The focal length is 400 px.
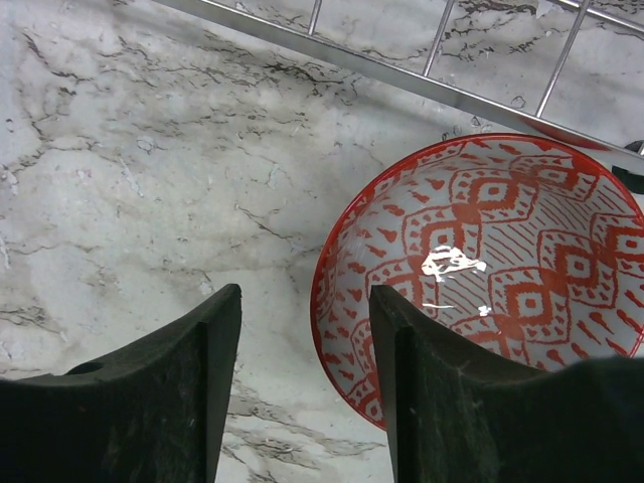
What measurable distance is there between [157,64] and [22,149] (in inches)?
2.96

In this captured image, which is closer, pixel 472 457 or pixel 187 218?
pixel 472 457

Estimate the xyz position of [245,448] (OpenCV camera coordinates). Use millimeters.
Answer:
(-45, 118, 227)

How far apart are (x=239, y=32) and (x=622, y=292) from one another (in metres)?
0.18

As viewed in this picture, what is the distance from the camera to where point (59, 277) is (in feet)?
0.65

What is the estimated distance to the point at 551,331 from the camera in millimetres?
167

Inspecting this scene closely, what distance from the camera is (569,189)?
136mm

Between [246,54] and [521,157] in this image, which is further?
[246,54]

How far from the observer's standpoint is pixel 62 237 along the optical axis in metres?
0.19

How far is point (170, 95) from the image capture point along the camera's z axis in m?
0.17

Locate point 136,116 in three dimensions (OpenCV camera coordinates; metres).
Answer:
(-0.083, -0.056, 0.174)

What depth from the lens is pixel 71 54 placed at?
167 mm

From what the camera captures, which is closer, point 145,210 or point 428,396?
point 428,396

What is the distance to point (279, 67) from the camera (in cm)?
16.7

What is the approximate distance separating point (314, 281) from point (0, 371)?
0.655 feet

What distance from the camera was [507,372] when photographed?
0.07 metres

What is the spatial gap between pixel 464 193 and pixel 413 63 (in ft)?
0.19
